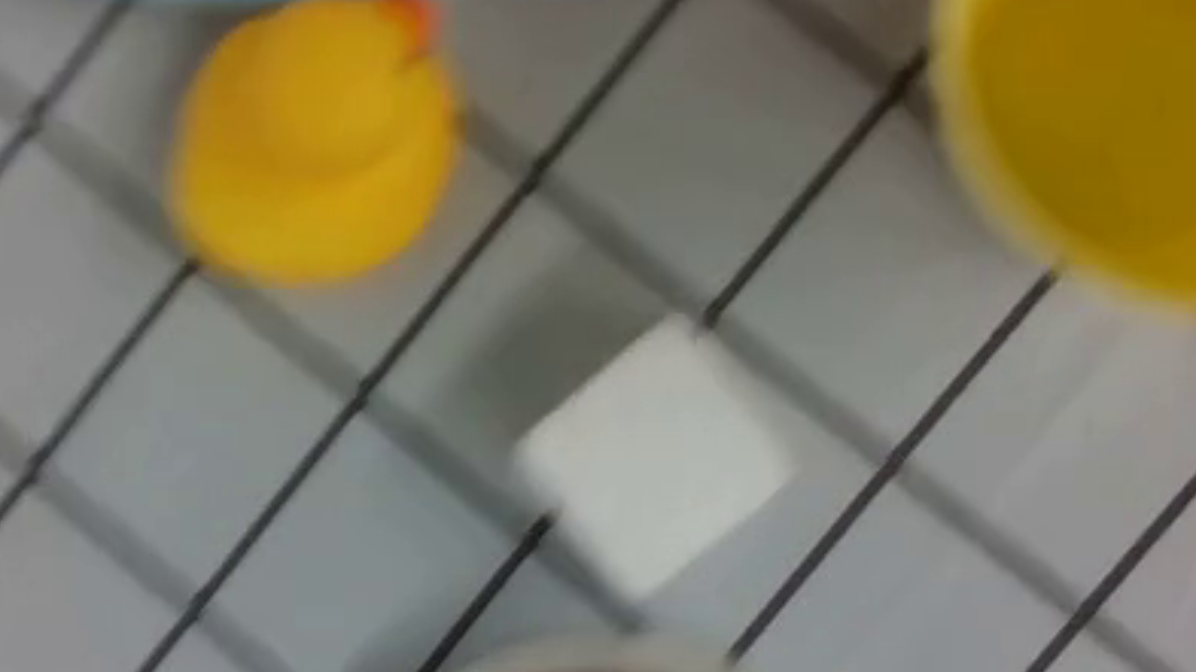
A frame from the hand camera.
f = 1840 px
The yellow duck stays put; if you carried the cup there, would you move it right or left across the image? Left
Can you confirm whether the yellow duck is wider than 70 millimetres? Nope
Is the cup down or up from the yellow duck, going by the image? Up
